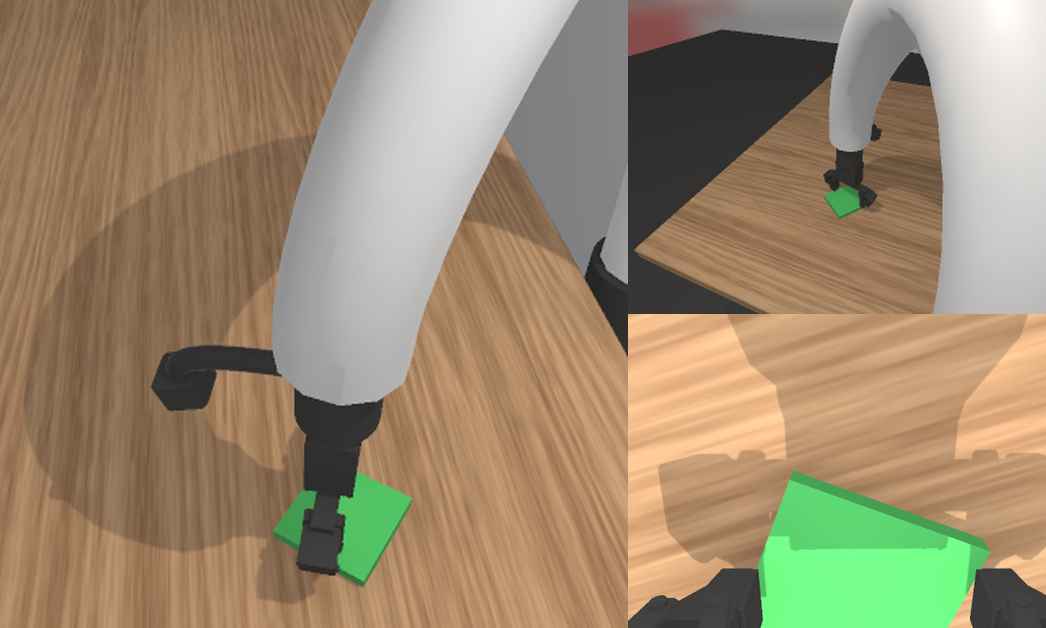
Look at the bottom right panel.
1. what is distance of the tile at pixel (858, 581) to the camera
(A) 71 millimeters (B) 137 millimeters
B
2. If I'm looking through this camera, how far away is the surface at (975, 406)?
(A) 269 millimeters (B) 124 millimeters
B
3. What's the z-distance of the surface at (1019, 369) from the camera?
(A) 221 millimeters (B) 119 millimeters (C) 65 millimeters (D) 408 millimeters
B
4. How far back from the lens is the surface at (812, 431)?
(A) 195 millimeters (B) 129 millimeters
B
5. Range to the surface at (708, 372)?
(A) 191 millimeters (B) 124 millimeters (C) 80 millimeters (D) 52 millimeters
B
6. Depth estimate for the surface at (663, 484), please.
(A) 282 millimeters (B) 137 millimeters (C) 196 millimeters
B
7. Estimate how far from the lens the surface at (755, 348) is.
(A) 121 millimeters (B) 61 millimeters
A
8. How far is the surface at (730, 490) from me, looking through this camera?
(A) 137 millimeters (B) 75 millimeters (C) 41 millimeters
A
